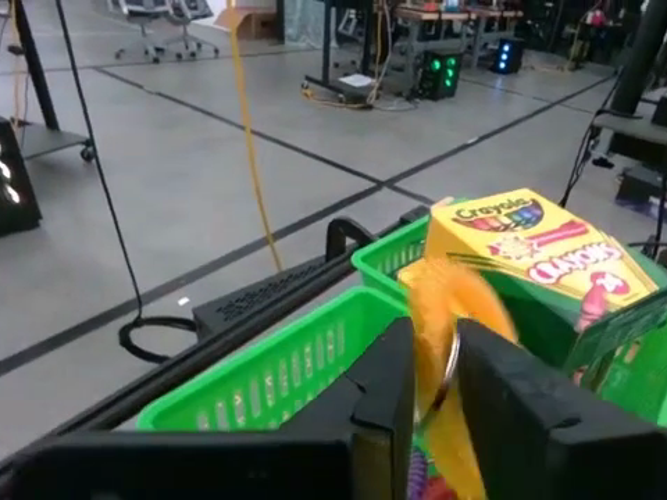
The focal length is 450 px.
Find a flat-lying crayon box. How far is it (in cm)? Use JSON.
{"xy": [587, 293], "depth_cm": 18.1}
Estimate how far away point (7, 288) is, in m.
1.660
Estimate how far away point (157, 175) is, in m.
2.595
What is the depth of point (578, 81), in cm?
617.0
